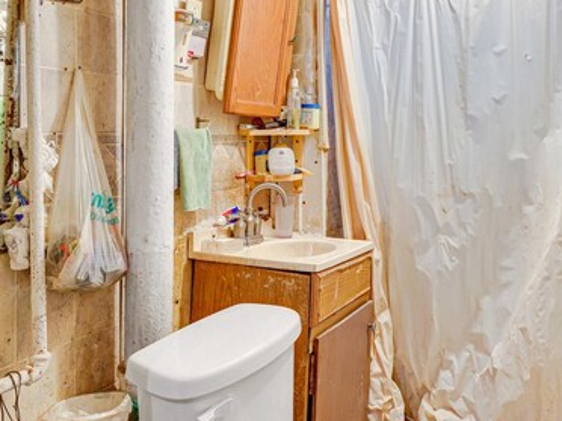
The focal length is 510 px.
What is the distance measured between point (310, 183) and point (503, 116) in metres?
0.88

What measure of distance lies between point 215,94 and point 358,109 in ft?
2.14

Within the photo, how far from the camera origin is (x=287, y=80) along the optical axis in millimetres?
2289

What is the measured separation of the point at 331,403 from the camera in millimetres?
1826

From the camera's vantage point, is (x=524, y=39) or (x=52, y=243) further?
(x=524, y=39)

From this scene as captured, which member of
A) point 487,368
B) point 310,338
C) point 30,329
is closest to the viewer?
point 30,329

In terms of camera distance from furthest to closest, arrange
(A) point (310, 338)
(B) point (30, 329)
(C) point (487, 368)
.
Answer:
(C) point (487, 368)
(A) point (310, 338)
(B) point (30, 329)

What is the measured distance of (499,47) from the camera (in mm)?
1967

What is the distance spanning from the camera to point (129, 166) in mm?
1546

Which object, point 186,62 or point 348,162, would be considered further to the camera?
point 348,162

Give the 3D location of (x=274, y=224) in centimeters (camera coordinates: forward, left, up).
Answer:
(237, 3, -6)

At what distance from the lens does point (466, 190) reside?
2068 millimetres

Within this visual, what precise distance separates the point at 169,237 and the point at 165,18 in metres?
0.66

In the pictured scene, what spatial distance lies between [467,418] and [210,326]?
1.32m

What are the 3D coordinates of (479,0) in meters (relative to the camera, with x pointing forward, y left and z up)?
(1.99, -0.81, 0.86)

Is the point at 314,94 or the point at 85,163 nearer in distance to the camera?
the point at 85,163

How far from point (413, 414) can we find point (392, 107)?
53.6 inches

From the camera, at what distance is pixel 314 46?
2.31 meters

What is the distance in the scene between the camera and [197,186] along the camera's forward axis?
6.10 ft

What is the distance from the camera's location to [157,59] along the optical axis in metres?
1.52

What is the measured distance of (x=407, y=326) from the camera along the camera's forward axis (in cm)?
222

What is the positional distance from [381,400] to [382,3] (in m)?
1.74

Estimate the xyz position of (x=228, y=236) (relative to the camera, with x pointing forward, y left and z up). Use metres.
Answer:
(2.15, 0.21, -0.11)
